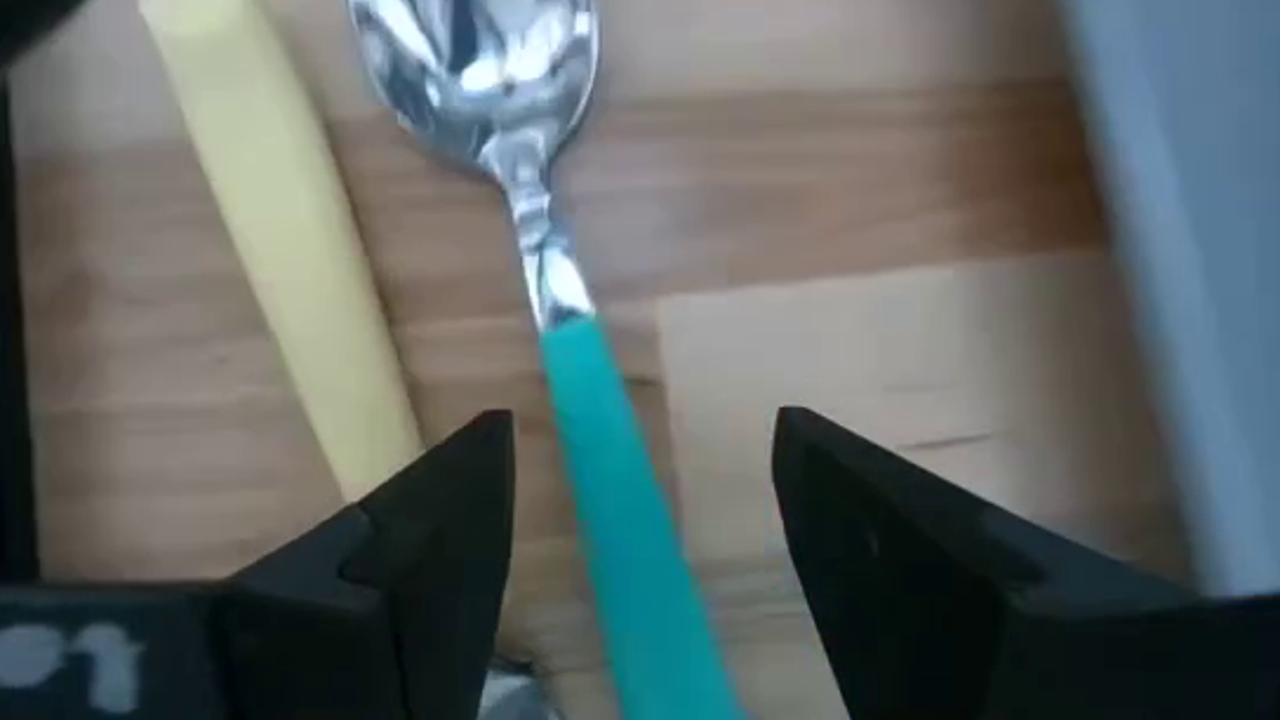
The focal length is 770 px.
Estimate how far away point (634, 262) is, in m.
0.132
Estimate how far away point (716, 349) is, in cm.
13.1
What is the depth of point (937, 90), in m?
0.136
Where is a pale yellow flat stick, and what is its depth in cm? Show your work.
Pixel: (283, 234)
Opposite edges: (236, 250), (350, 205)
Size in the image = √((350 - 236)² + (250 - 205)²) = 123 px
Actual size ≈ 2.0 cm
Depth = focal length × actual size / size in the image = 770 × 2.0 / 123 = 12.5 cm
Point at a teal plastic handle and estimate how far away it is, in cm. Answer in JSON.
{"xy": [558, 337], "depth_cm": 12.4}
